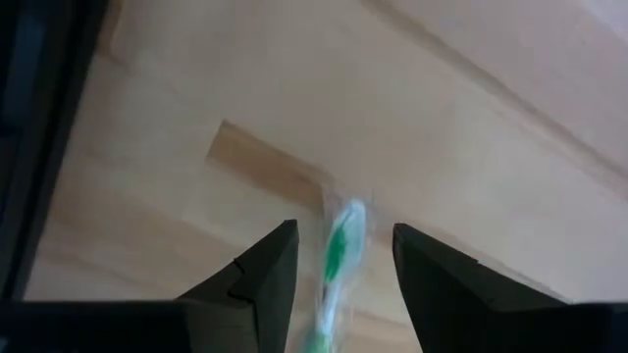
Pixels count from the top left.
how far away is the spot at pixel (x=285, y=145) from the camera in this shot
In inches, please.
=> 4.5 in
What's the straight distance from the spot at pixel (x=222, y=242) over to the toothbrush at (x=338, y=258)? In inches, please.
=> 1.9 in
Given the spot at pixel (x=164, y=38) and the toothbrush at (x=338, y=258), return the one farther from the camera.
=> the toothbrush at (x=338, y=258)
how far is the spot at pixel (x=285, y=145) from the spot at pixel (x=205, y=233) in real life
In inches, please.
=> 1.9 in
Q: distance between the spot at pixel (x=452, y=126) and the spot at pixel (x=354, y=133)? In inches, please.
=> 1.4 in
